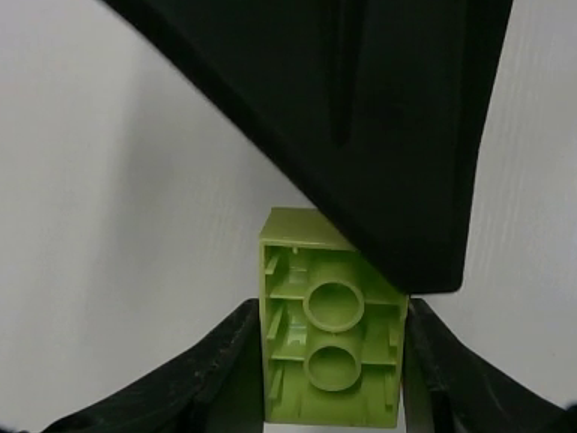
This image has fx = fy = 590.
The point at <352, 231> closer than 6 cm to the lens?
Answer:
Nope
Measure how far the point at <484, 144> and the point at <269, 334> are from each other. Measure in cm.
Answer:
24.2 cm
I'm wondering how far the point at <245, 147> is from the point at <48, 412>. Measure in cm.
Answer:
18.9 cm
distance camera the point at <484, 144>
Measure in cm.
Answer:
33.0 cm
